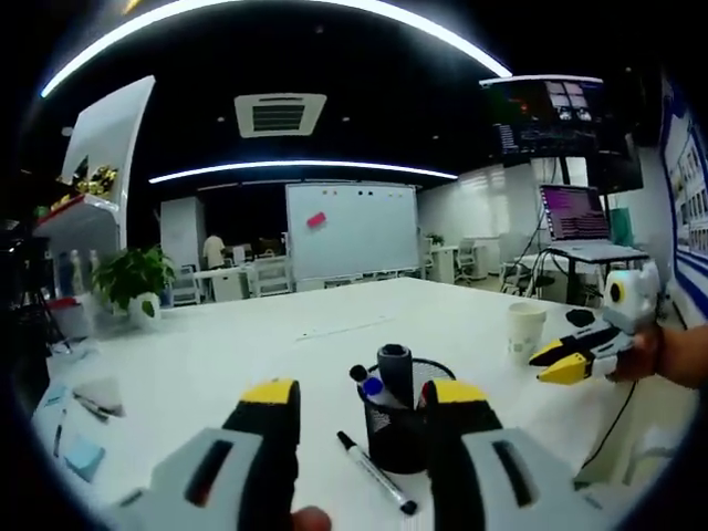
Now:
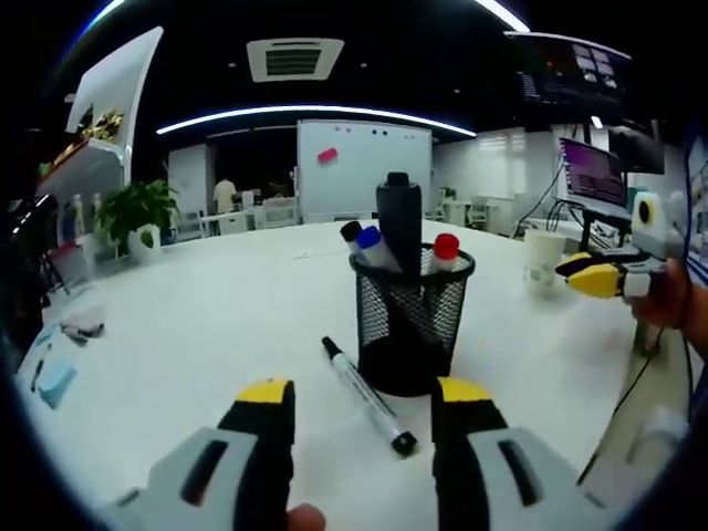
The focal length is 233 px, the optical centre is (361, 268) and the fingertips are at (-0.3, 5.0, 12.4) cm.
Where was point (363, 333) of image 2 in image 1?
[371, 424]
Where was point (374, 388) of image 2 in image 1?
[383, 470]
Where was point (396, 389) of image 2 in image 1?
[401, 468]
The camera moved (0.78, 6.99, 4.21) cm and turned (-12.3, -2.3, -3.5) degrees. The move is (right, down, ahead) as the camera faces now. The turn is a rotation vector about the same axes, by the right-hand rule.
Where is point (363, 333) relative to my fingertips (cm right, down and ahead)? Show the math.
In image 1: (371, 424)
Lens distortion: too large to triangulate
Depth by eye ~ 16.2 cm
Right of the camera = (x - centre x) * depth / focal length = (363 - 361) * 16.2 / 233 = 0.1 cm
Down from the camera = (y - centre y) * depth / focal length = (333 - 268) * 16.2 / 233 = 4.5 cm
From the fingertips = (right, down, depth) - fingertips = (0.1, 4.5, 16.2) - (-0.3, 5.0, 12.4) = (0.4, -0.5, 3.8) cm
Between the fingers? no
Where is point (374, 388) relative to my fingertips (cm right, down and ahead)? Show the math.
In image 1: (383, 470)
Lens distortion: too large to triangulate
Depth by eye ~ 16.4 cm
Right of the camera ~ 1.0 cm
Down from the camera ~ 9.3 cm
From the fingertips = (right, down, depth) - fingertips = (1.0, 9.3, 16.4) - (-0.3, 5.0, 12.4) = (1.3, 4.3, 4.0) cm
Between the fingers? no
